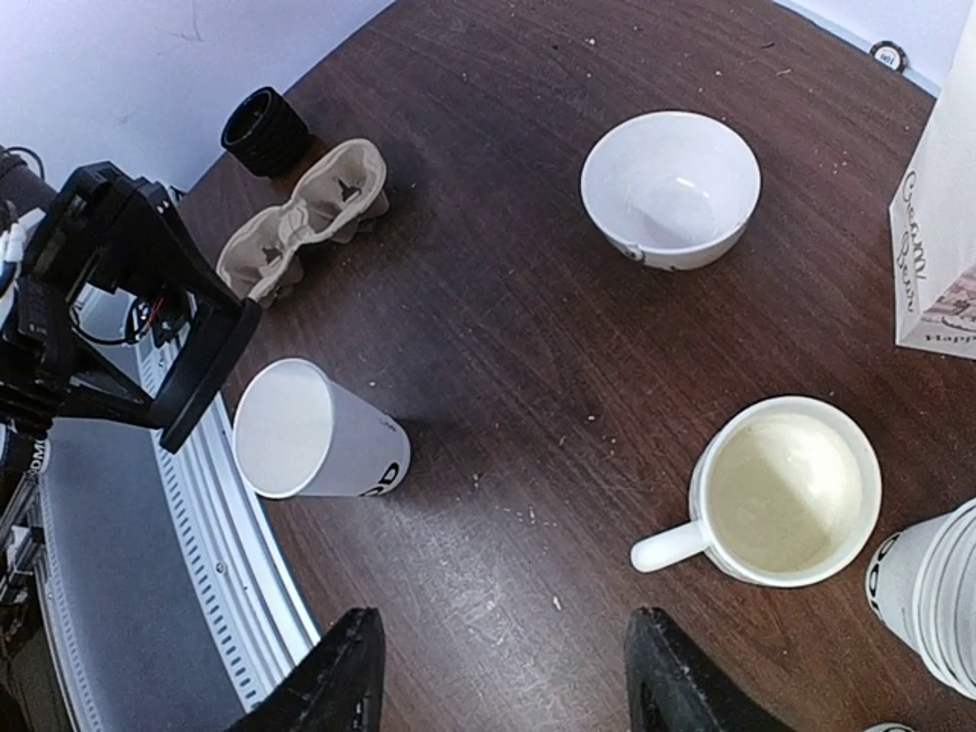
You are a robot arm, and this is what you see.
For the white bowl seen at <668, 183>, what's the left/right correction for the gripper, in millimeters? 124 mm to the right.
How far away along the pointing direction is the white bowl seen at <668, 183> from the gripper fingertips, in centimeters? I'd say 31.2 cm.
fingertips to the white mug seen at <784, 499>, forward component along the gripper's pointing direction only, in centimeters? 15.0 cm.
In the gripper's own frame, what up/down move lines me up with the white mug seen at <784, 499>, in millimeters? It's 94 mm down.
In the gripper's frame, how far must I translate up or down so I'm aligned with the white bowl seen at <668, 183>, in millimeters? It's 66 mm up in the gripper's frame.
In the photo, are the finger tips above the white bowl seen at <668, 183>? No.
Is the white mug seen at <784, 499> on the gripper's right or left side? Right, that's it.
